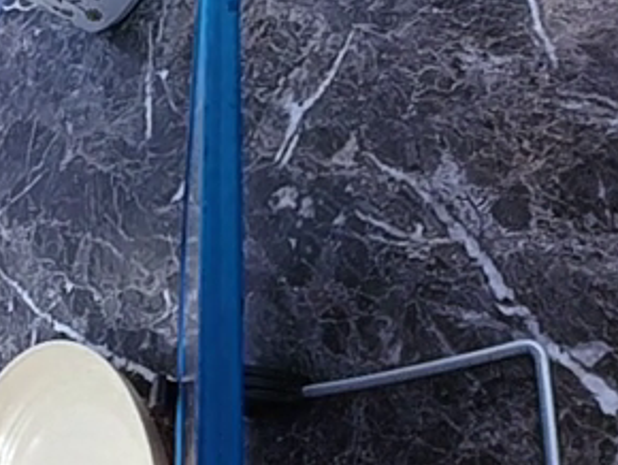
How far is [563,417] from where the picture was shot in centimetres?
22.0

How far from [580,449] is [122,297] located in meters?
0.253

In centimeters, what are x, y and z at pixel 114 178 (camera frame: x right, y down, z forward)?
(-11.6, -3.2, 42.4)

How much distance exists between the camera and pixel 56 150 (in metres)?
0.484

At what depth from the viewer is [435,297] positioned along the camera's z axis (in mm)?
264

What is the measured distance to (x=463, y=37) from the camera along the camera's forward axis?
288mm

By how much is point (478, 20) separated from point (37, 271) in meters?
0.318

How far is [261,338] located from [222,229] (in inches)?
8.59

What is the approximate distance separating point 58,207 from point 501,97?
0.304 m

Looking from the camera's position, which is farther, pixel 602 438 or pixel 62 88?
pixel 62 88

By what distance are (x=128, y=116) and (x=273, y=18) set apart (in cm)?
12.0

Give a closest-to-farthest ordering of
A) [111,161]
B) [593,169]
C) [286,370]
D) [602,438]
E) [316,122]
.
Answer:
1. [602,438]
2. [593,169]
3. [286,370]
4. [316,122]
5. [111,161]

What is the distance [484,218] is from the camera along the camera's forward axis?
26.0 centimetres

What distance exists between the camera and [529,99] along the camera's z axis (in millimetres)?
261

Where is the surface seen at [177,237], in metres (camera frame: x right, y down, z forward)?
(-0.067, 0.003, 0.368)

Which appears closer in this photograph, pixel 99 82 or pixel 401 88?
pixel 401 88

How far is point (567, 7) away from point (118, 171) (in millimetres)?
273

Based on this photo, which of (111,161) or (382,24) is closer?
(382,24)

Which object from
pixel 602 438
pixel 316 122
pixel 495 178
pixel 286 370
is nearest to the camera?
pixel 602 438

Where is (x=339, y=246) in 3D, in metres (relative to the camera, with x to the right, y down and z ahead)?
(0.013, 0.006, 0.299)

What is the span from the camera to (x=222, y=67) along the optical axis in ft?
0.359

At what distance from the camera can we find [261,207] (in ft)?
1.100

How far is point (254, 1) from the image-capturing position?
0.386m
